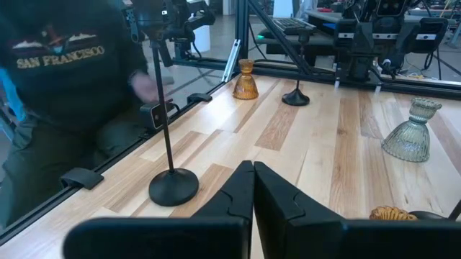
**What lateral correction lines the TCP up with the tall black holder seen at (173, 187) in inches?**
left 3.3 in

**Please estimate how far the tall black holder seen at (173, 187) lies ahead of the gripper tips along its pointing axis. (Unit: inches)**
approximately 6.4 in

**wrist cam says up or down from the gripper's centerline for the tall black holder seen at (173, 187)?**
down

